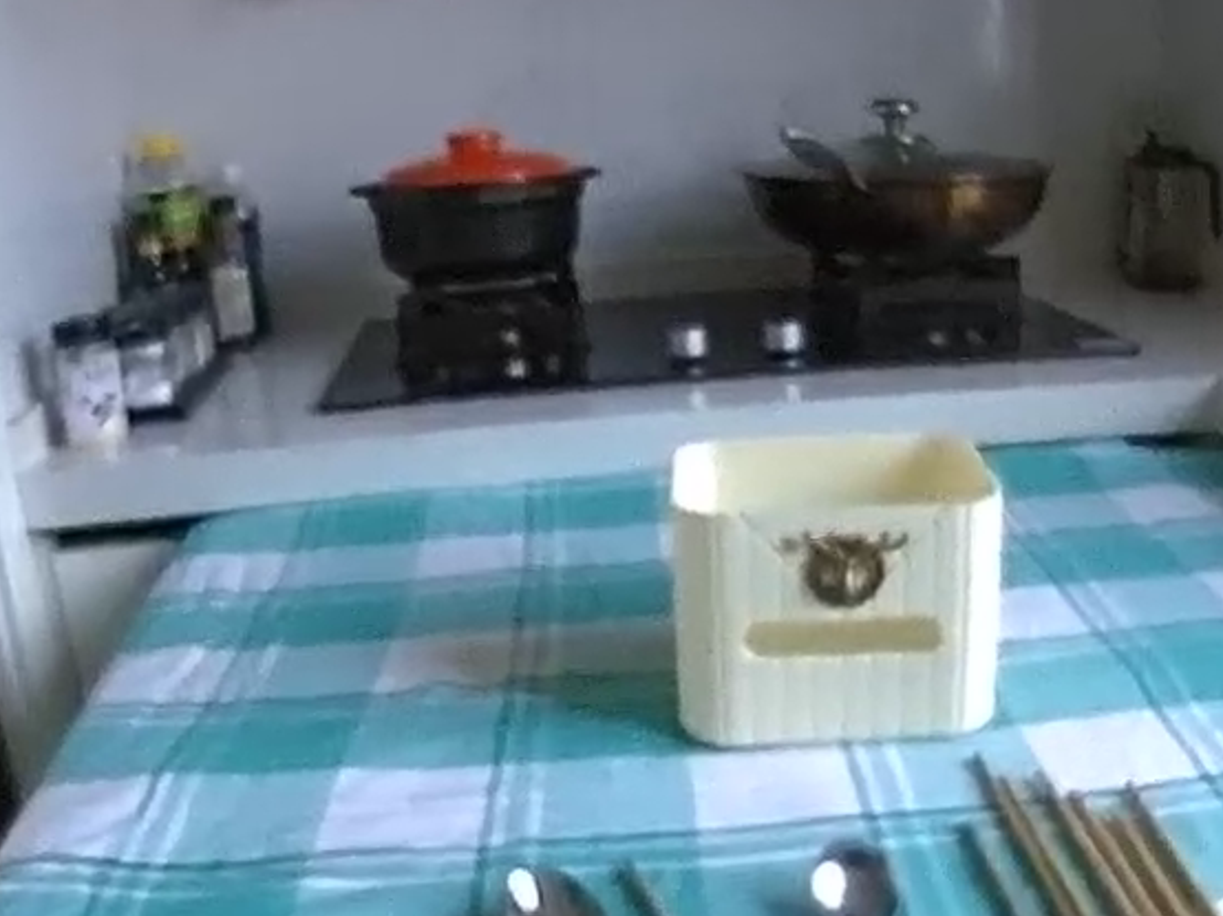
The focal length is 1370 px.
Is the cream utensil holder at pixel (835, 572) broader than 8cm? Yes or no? yes
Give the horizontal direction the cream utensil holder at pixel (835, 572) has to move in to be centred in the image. left
